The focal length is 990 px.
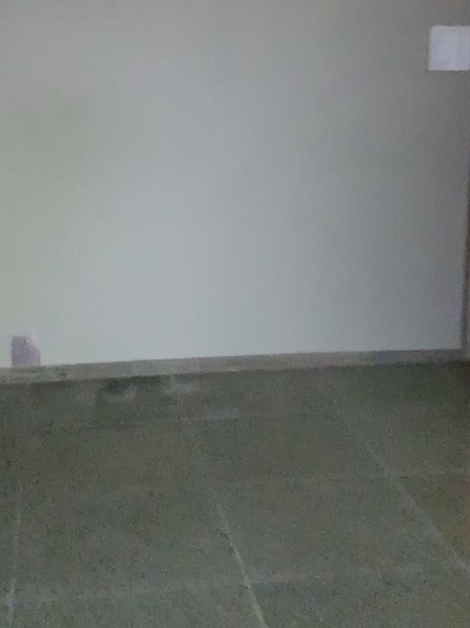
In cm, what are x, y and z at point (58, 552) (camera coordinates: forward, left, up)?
(317, 55, -74)

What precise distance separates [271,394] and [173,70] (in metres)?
1.59

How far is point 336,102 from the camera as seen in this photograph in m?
4.75

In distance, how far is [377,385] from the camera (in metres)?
4.78

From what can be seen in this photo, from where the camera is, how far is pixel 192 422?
4.29 m

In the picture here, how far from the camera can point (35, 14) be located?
4.40m

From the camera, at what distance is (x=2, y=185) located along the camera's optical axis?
15.0 feet

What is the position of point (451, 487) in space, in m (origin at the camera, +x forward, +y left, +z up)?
(3.67, -0.79, -0.62)

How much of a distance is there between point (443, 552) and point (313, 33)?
2557 mm

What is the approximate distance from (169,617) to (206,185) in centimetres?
241

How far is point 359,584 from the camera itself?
3.01m

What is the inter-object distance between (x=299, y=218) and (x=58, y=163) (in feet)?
3.95

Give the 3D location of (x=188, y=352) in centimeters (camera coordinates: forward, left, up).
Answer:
(495, 23, -19)

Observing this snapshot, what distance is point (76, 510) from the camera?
3.46 metres

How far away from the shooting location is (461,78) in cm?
482

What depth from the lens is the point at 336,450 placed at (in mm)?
3994
